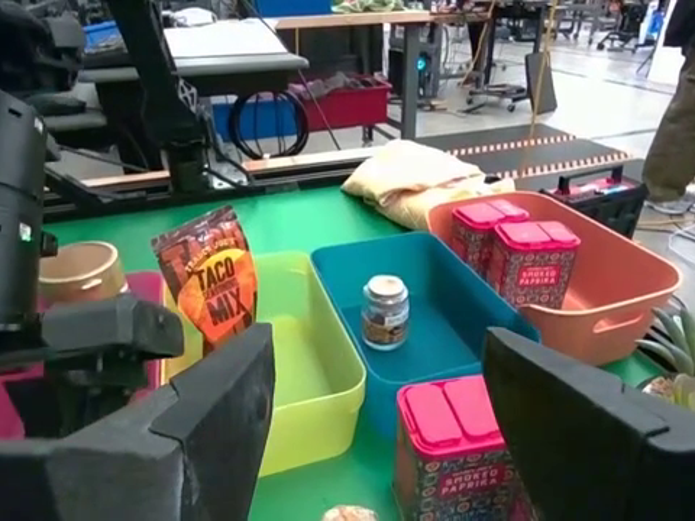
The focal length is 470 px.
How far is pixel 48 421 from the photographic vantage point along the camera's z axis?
0.565 ft

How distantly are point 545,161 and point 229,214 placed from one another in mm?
3070

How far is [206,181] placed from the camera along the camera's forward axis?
2.243ft

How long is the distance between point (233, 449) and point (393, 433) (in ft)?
0.850

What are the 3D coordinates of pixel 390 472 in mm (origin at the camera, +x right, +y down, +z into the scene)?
(27, 137, 302)

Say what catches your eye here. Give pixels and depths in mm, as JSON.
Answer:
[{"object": "orange taco-mix packet", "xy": [207, 282], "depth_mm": 355}]

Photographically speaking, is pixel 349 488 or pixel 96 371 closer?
pixel 96 371

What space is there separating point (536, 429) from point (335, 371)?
278 millimetres

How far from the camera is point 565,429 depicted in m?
0.075

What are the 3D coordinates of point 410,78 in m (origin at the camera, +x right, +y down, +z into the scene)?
(0.341, -0.986, 2.561)

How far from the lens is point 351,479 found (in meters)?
0.298

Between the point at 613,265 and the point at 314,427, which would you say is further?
the point at 613,265

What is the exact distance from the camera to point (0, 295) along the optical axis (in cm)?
18.2

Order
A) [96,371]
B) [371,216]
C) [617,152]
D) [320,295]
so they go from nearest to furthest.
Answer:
[96,371] < [320,295] < [371,216] < [617,152]

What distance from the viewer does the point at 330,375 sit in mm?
362

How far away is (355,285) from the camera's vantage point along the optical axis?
445 millimetres

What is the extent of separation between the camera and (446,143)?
335.2 cm

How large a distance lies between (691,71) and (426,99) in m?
1.994
